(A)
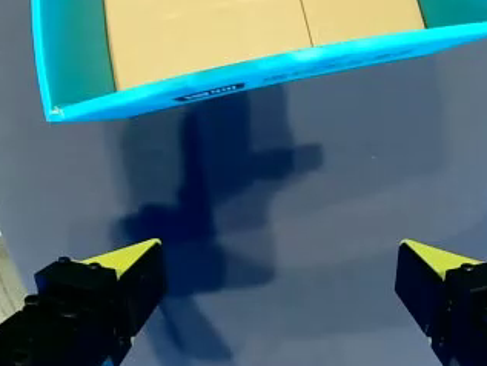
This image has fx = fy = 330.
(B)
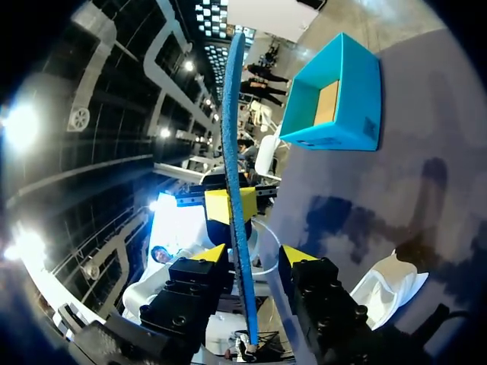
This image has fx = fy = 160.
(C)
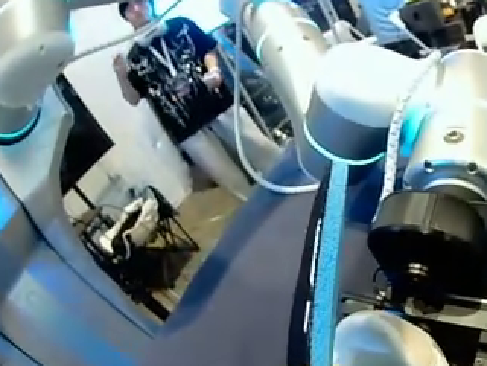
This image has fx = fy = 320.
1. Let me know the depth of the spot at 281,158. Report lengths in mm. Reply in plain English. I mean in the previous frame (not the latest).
Roughly 3064 mm from the viewpoint.
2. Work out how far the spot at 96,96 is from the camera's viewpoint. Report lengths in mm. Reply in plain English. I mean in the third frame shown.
It's roughly 2704 mm from the lens.
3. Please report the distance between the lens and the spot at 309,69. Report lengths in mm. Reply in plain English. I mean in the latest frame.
About 378 mm.
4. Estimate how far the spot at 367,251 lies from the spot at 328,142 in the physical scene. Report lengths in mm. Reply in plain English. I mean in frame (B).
They're about 290 mm apart.
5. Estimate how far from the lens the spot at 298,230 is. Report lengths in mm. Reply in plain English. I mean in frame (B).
Approximately 569 mm.
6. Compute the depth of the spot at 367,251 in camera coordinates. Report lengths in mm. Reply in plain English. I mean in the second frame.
Roughly 255 mm from the viewpoint.
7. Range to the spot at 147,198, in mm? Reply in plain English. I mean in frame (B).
Around 5795 mm.
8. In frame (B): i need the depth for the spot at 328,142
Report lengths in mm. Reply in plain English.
Roughly 383 mm.
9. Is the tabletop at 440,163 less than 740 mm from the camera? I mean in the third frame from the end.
yes
